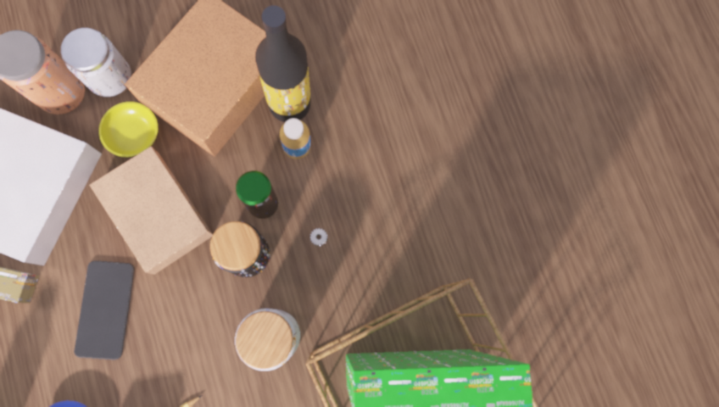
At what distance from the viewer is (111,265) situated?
94.2 centimetres

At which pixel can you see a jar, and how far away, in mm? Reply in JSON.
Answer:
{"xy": [95, 61], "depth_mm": 901}

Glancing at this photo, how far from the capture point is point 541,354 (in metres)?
0.960

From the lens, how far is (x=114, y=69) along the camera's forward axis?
94.1 cm

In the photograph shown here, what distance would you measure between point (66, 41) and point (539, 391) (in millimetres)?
951

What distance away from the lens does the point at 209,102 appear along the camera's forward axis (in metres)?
0.924

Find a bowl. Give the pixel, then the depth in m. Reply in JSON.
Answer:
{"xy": [128, 129], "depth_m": 0.992}

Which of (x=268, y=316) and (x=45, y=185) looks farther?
(x=45, y=185)

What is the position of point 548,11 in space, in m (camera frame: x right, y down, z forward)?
(0.358, -0.364, 1.083)

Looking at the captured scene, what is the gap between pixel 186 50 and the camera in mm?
939

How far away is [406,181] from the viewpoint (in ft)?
3.297

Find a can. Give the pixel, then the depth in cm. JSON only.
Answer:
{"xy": [257, 194], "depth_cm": 85.0}

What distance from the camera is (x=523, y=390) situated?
66.2cm

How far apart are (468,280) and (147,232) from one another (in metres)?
0.511

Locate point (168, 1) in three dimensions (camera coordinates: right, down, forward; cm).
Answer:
(-35.0, -37.0, 104.6)

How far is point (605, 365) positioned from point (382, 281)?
401 mm

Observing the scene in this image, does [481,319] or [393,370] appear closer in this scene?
[393,370]

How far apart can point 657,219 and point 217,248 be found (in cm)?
76.0

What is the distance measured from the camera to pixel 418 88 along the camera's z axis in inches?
40.92

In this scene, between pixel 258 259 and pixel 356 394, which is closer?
pixel 356 394
